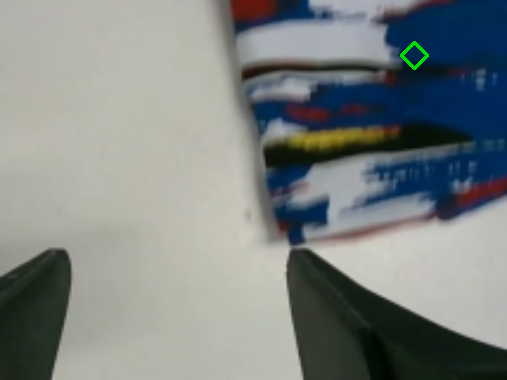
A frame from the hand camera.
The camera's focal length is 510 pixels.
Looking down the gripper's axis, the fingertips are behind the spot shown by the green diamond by 22 centimeters.
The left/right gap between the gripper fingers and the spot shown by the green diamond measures 16 centimeters to the right.
